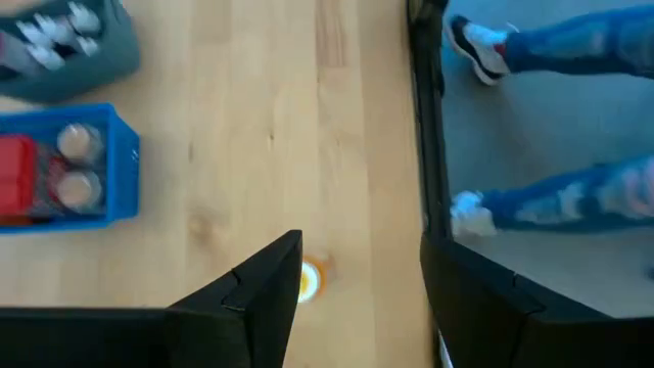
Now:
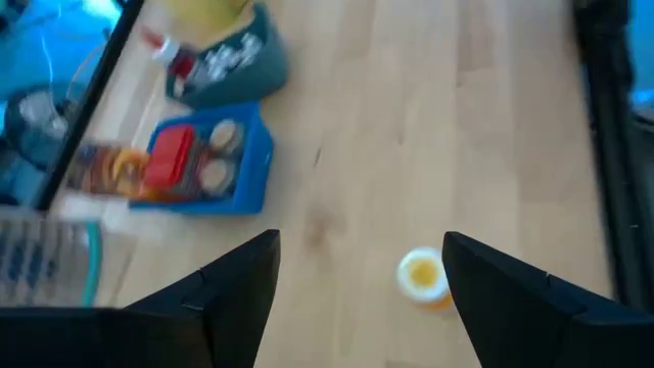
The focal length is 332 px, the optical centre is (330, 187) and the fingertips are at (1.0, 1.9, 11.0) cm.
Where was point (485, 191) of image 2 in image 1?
[345, 184]
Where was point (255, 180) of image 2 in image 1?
[127, 185]
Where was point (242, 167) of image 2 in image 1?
[109, 174]
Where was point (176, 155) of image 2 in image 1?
[17, 175]
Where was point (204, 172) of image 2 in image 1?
[62, 188]
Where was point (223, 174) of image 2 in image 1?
[87, 188]
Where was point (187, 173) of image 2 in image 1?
[39, 192]
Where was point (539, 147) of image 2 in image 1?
[383, 144]
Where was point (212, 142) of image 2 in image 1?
[62, 153]
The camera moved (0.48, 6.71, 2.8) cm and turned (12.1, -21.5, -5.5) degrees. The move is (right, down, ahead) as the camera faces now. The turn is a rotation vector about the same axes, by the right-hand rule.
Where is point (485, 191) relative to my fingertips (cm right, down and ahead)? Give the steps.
Match in image 1: (345, 184)
Lens distortion: small
Corrected for the turn = (345, 184) rotated by (-12.1, 21.5, 5.5) degrees = (477, 267)
Disparity in y = 267 - 191 = 76 px
Pixels from centre = 267 - 187 = 80 px
Depth = (focal length * move down - pixels from centre * move ahead) / disparity = (332 * 6.71 - 80 * 2.8) / 76 = (2227.72 - 224) / 76 = 2003.72 / 76 = 26.4 cm
Right of the camera ≈ 12.5 cm
Down from the camera ≈ 0.3 cm
From the fingertips = (right, down, depth) - fingertips = (12.5, 0.3, 26.4) - (1.0, 1.9, 11.0) = (11.5, -1.6, 15.4) cm
Between the fingers? no
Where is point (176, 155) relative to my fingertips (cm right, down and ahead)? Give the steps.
Match in image 1: (17, 175)
Lens distortion: small
Corrected for the turn = (17, 175) rotated by (-12.1, 21.5, 5.5) degrees = (195, 223)
Disparity in y = 223 - 155 = 68 px
Pixels from centre = 223 - 187 = 36 px
Depth = (focal length * move down - pixels from centre * move ahead) / disparity = (332 * 6.71 - 36 * 2.8) / 68 = (2227.72 - 100.8) / 68 = 2126.92 / 68 = 31.3 cm
Right of the camera = (x - centre x) * depth / focal length = (176 - 330) * 31.3 / 332 = -14.5 cm
Down from the camera = (y - centre y) * depth / focal length = (155 - 187) * 31.3 / 332 = -3.0 cm
From the fingertips = (right, down, depth) - fingertips = (-14.5, -3.0, 31.3) - (1.0, 1.9, 11.0) = (-15.5, -4.9, 20.3) cm
Between the fingers? no
